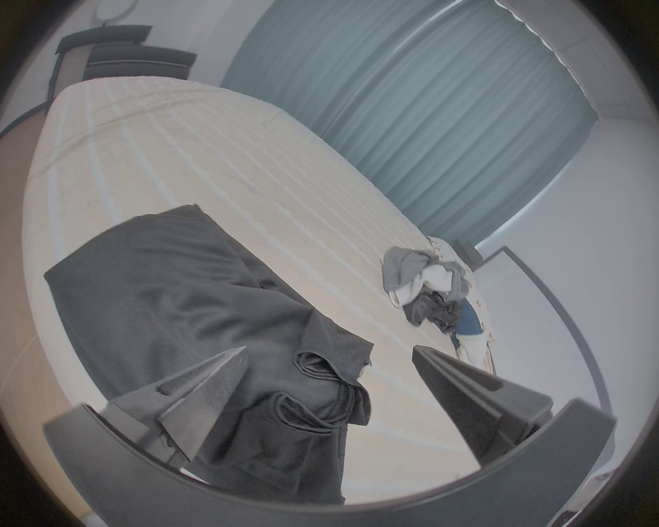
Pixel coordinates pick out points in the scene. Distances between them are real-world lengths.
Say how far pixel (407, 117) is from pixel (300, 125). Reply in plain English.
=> The direct distance between pixel (407, 117) and pixel (300, 125) works out to 857 millimetres.
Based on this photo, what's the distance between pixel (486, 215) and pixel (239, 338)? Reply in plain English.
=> Between pixel (486, 215) and pixel (239, 338), the distance is 1910 millimetres.
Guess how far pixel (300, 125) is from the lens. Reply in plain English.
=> Pixel (300, 125) is at a depth of 1080 millimetres.
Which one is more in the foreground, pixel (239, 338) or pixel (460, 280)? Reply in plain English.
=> Pixel (239, 338) and pixel (460, 280) differ in depth, and the closer of them is pixel (239, 338).
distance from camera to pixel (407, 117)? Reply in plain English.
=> Pixel (407, 117) lies at roughly 1115 millimetres from the camera.
